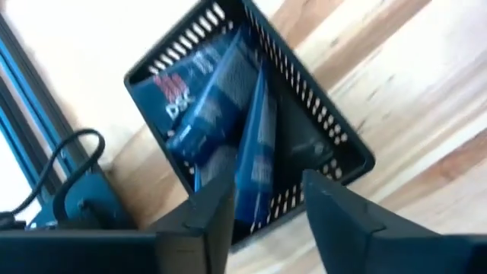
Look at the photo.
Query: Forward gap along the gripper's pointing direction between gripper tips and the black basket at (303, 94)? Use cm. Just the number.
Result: 7.4
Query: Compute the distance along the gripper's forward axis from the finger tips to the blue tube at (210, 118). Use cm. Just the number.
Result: 6.5
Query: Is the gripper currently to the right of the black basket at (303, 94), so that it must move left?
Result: no
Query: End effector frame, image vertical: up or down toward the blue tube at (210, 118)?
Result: up
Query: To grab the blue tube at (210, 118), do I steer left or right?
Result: left
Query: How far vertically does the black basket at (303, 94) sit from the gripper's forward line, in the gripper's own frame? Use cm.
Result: up 2.6
